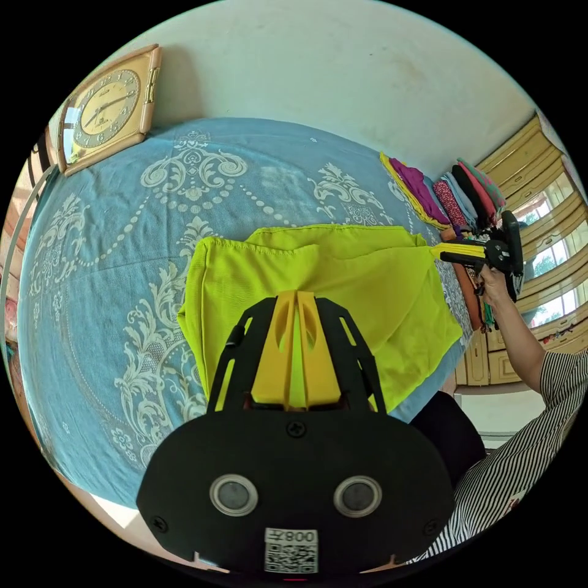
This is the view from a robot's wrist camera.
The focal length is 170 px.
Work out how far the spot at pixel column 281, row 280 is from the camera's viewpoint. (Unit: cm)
41.7 centimetres.

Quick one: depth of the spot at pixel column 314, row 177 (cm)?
62.4 centimetres.

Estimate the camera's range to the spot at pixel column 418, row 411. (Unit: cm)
47.7 centimetres.

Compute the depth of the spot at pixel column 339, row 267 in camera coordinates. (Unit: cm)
51.0 centimetres.

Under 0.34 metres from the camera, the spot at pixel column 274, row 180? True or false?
False.

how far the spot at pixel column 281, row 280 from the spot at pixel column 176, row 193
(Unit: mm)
453 millimetres.

